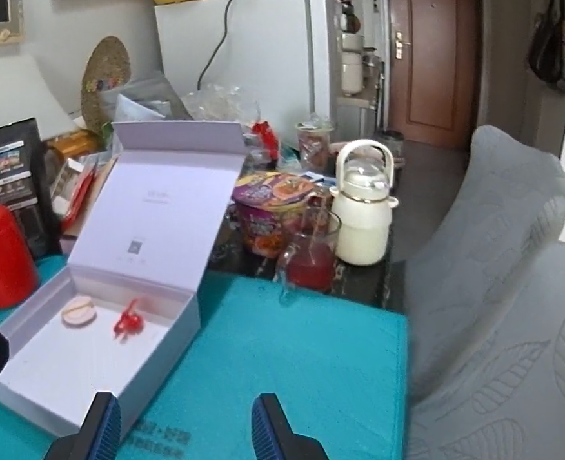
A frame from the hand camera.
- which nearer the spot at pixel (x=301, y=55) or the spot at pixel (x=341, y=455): spot at pixel (x=341, y=455)
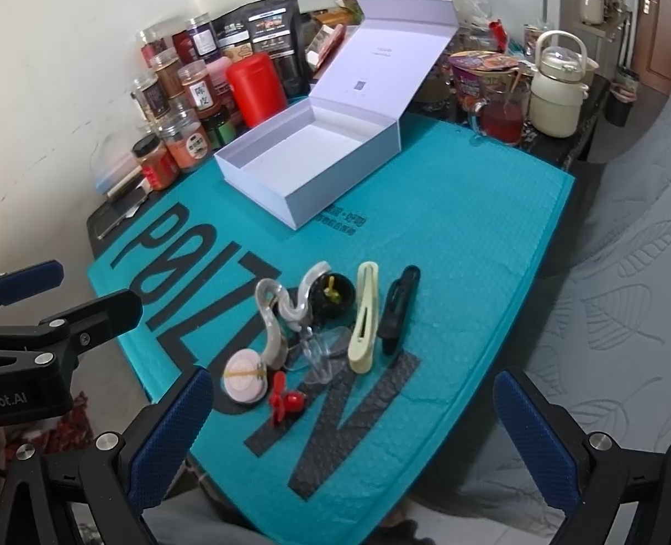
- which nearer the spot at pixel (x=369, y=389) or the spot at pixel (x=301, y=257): spot at pixel (x=369, y=389)
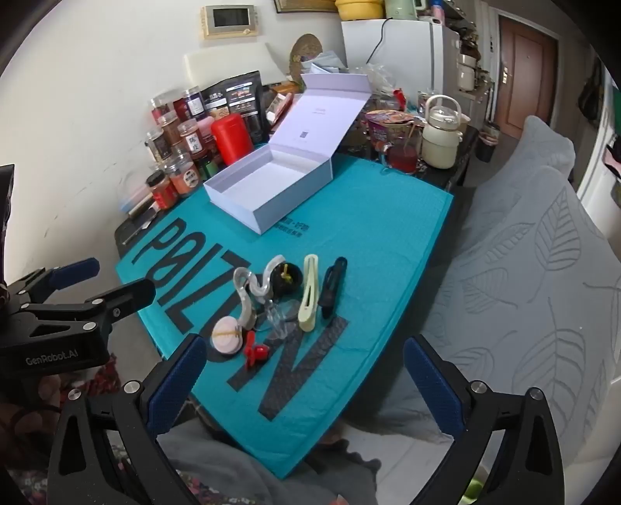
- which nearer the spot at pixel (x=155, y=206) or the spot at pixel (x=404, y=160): spot at pixel (x=404, y=160)
